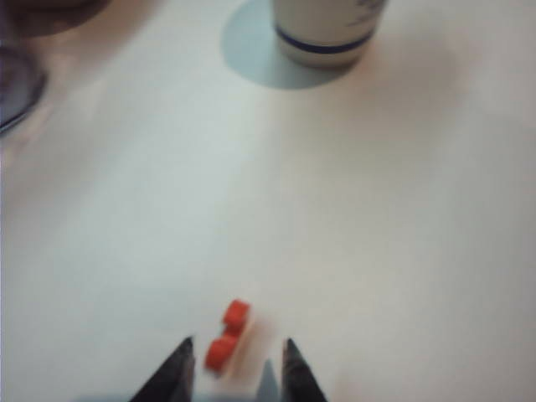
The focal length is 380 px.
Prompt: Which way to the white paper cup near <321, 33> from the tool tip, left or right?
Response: right

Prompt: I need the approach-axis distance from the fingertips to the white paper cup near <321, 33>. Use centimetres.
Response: roughly 12.1 centimeters

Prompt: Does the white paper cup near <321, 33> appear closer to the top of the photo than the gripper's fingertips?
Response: yes

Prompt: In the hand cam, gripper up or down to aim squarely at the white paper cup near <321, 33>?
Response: up

